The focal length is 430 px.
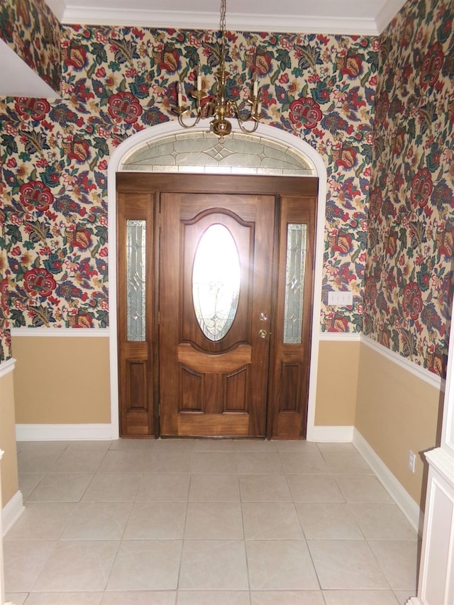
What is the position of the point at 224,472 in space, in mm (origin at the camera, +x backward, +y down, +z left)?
(-3031, 1211, 18)

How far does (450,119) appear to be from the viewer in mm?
2197

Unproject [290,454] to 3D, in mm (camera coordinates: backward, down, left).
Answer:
(-3326, 1185, -496)

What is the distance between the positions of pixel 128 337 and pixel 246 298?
1008mm

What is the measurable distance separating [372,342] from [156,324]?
5.53ft

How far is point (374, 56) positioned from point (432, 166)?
1.40 m

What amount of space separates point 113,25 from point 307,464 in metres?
3.55

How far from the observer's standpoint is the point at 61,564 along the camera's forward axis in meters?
2.13

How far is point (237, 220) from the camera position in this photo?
3.37m

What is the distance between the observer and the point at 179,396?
3.53 metres

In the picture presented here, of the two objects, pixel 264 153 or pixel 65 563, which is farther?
pixel 264 153

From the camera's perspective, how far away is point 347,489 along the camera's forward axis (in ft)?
9.34

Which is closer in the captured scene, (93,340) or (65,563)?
(65,563)

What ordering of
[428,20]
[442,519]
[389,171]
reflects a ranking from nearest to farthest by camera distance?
[442,519], [428,20], [389,171]

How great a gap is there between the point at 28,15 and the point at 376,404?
345 centimetres

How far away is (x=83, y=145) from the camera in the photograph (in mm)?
3258

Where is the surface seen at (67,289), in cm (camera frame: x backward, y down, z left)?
(-338, -10, 127)

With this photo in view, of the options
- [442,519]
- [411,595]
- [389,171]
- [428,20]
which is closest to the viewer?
[442,519]

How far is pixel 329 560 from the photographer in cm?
219

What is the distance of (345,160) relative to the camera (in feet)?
10.9

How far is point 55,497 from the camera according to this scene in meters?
2.71

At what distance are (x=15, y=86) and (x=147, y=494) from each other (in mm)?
2897

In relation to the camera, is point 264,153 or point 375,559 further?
point 264,153
